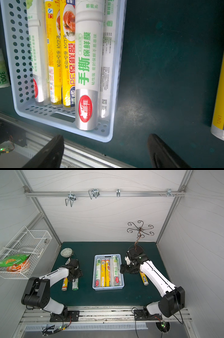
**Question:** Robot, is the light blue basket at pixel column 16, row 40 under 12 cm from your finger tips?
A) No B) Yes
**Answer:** A)

